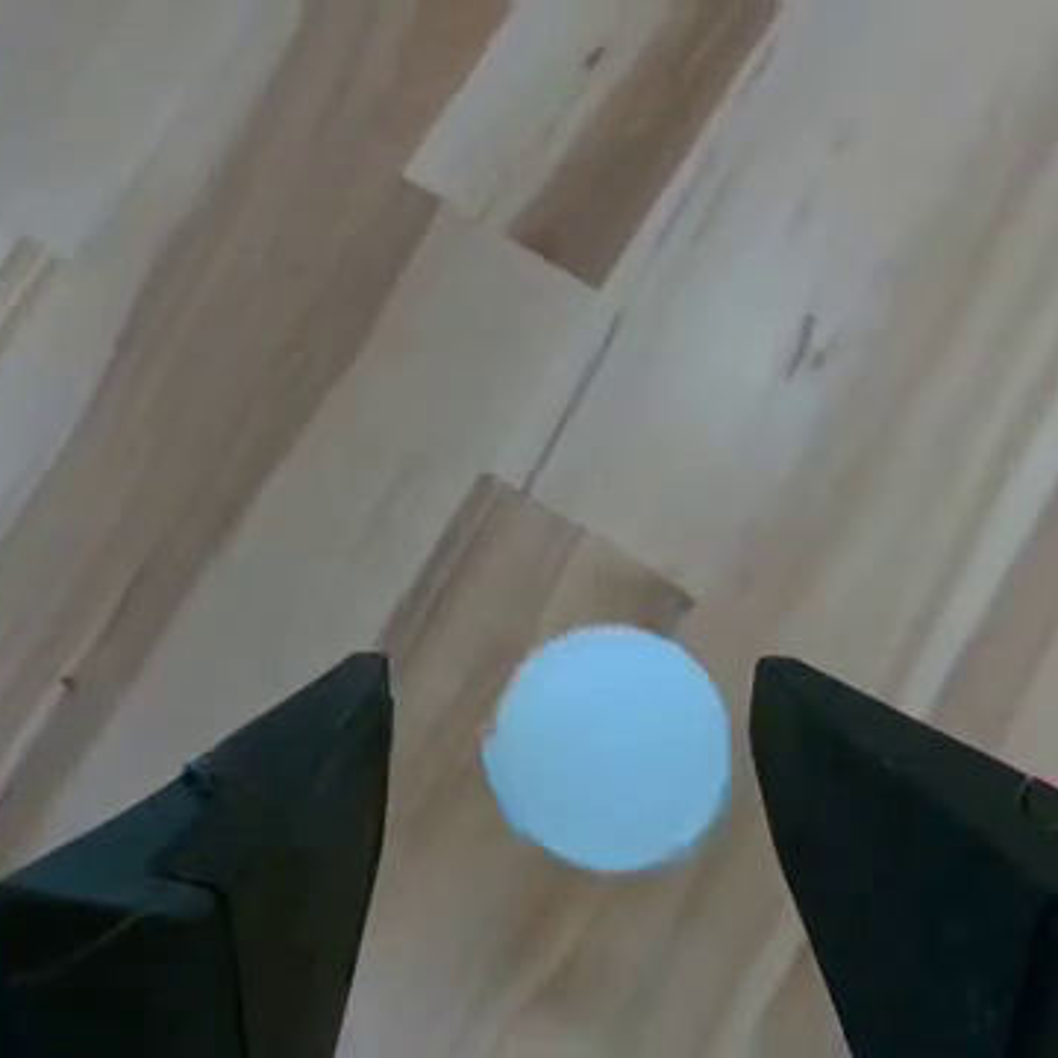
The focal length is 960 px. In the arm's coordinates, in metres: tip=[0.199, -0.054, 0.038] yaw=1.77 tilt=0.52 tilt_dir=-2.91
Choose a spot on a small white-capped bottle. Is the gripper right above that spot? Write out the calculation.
Small white-capped bottle: pixel (606, 750)
Spot straight below the gripper: (591, 703)
Error right in the picture ≈ 0.001 m
Error up in the picture ≈ -0.004 m
Picture right, in the arm's axes = (cos(yaw), sin(yaw)) = (cos(1.77), sin(1.77)) = (-0.198, 0.980)
Picture up, in the arm's axes = (-sin(yaw), cos(yaw)) = (-0.980, -0.198)
Move = error right * picture right + error up * picture up = 0.001 * (-0.198, 0.980) + (-0.004) * (-0.980, -0.198) = (0.004, 0.002) m
Goal = tip + move = (0.199, -0.054) + (0.004, 0.002) = (0.203, -0.052) m
Length of the move = sqrt(0.004^2 + 0.002^2) = 0.004 m
Lined up (within 0.02 m)? 0.004 < 0.02, so yes
